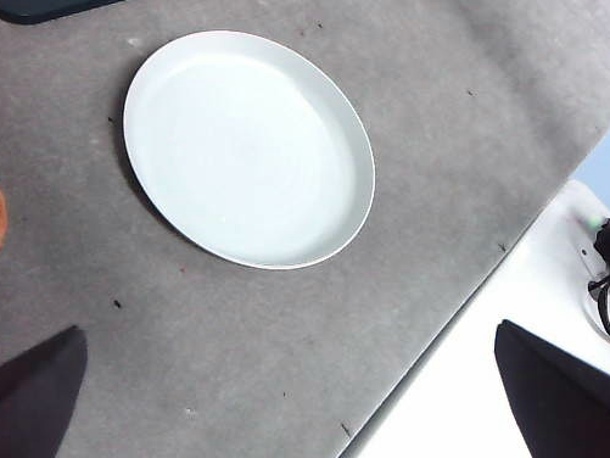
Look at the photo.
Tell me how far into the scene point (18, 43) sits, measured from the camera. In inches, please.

14 in.

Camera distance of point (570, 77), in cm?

64 cm.

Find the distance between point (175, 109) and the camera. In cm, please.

38 cm.

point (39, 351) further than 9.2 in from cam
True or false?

False.

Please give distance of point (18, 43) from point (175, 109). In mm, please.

105 mm.

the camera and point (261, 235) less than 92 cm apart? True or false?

True.

